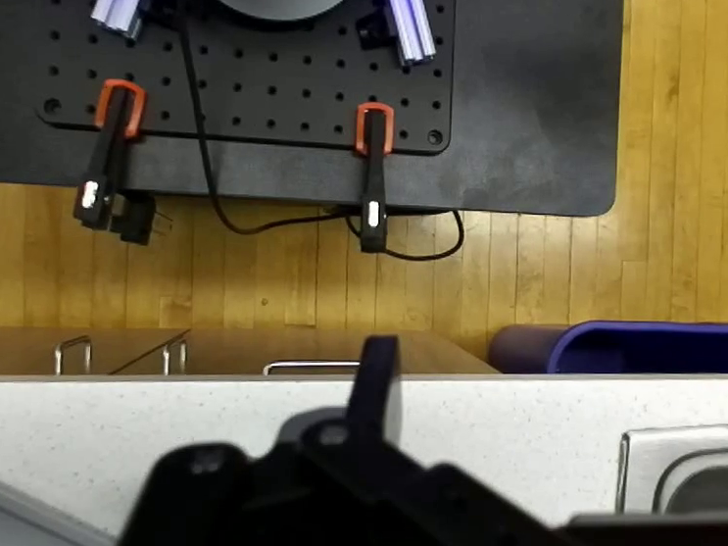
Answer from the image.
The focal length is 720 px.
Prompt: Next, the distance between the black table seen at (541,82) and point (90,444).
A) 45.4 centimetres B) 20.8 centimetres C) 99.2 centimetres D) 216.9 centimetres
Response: A

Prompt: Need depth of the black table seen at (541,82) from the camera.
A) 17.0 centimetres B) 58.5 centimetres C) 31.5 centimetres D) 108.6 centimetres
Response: B

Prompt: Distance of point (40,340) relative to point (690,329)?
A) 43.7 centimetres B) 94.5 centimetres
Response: B

